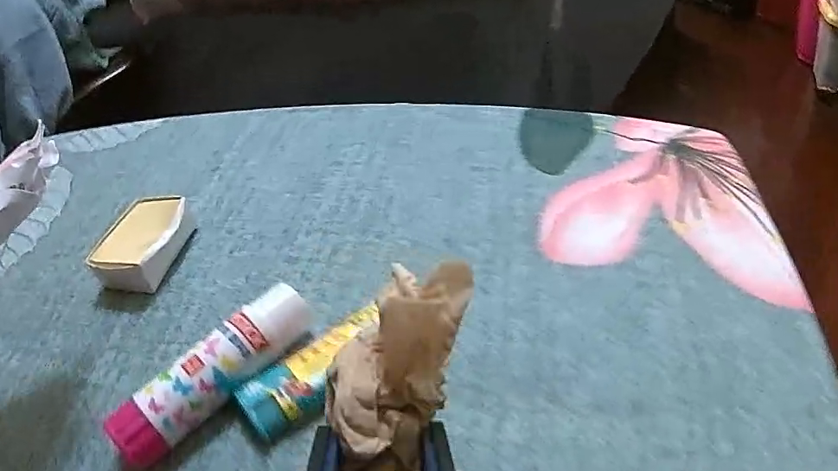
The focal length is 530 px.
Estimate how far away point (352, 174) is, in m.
0.279
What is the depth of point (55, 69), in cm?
58.0
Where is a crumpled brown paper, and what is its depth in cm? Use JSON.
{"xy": [399, 390], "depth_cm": 10.9}
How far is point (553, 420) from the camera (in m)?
0.170
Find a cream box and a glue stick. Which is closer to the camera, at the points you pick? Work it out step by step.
Cream box: pixel (143, 243), depth ≈ 23.1 cm
Glue stick: pixel (208, 377), depth ≈ 17.5 cm
Depths: 17.5 < 23.1
Answer: glue stick
